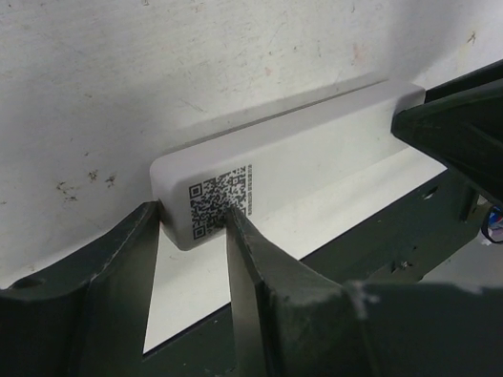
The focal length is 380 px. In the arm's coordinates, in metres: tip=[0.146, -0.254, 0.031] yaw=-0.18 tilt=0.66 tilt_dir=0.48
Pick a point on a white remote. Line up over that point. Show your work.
White remote: at (266, 165)
Spot straight below the gripper: (191, 213)
Offset right in the image ≈ 0.030 m
Offset up in the image ≈ 0.017 m
Image right, in the arm's axes = (cos(yaw), sin(yaw)) = (cos(-0.18), sin(-0.18)) = (0.984, -0.179)
Image up, in the arm's axes = (-sin(yaw), cos(yaw)) = (0.179, 0.984)
Move = offset right · image right + offset up · image up = 0.030 · (0.984, -0.179) + 0.017 · (0.179, 0.984) = (0.033, 0.011) m
New position = tip + move = (0.146, -0.254) + (0.033, 0.011) = (0.179, -0.243) m
Distance to move = √(0.033² + 0.011²) = 0.035 m
Lined up to begin with (within 0.02 m)? 0.035 ≥ 0.02, so no
